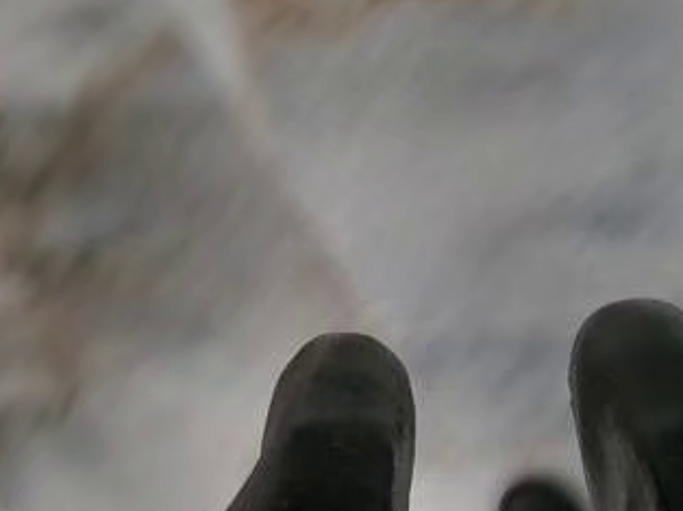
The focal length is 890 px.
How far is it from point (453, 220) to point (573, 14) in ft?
0.566

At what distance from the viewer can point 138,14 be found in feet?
2.226

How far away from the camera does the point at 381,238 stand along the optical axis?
2.110 ft

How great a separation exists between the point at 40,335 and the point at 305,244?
208 mm

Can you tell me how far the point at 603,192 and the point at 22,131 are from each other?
0.429 m

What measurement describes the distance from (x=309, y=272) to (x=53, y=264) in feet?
0.624

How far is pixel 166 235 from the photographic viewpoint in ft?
2.173

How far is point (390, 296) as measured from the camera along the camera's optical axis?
0.640 meters

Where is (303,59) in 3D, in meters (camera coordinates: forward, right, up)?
(0.660, -0.027, 0.141)

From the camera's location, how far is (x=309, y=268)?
648 mm

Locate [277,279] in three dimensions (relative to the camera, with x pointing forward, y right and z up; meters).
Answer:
(0.650, -0.046, -0.018)

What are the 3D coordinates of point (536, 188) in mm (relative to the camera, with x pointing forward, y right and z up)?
(632, 140, 48)

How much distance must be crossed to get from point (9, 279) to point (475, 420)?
0.359 m

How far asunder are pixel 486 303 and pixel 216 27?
281 millimetres

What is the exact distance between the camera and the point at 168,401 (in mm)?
655

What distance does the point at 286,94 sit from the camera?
65.9 cm

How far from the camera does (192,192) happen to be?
0.662m

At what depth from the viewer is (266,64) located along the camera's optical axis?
26.09 inches
